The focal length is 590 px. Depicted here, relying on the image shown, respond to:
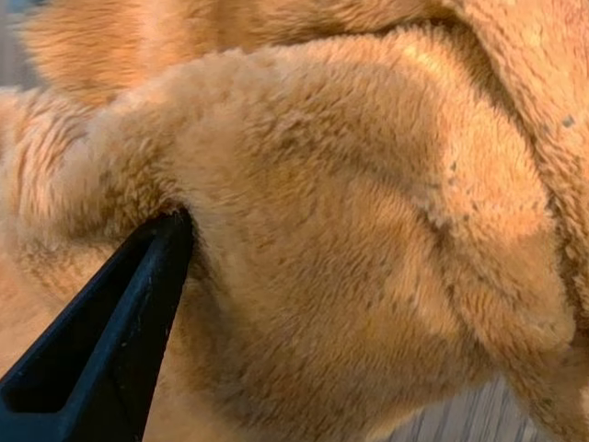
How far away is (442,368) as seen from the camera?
12.9 cm

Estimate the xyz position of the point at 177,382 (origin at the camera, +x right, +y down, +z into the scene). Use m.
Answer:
(-0.027, 0.037, 0.137)

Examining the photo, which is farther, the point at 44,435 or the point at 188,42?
the point at 188,42

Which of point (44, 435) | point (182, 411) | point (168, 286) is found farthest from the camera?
point (182, 411)

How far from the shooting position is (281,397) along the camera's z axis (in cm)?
13.2

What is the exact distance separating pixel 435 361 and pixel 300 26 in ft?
0.25

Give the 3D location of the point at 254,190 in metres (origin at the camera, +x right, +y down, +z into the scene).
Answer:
(-0.007, -0.006, 0.112)

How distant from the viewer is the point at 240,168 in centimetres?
11.0

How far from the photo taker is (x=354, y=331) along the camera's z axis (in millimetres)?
125

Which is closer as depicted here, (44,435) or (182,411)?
(44,435)

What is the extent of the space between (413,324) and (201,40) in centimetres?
7.2

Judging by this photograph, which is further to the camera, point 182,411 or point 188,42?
point 182,411

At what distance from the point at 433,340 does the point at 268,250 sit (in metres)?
0.04

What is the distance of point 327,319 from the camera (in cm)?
12.4

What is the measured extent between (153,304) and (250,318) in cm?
2.7

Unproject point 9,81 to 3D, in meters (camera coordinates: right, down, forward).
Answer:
(-0.062, -0.030, 0.139)

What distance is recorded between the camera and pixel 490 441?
16.6cm

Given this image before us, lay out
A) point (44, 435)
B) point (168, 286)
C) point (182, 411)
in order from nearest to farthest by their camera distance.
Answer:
1. point (44, 435)
2. point (168, 286)
3. point (182, 411)

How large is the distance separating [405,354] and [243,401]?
0.04 meters

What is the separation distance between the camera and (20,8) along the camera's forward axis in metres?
0.13

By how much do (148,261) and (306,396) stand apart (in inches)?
1.89

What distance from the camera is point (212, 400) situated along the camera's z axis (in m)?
0.14

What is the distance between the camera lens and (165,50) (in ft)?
0.38
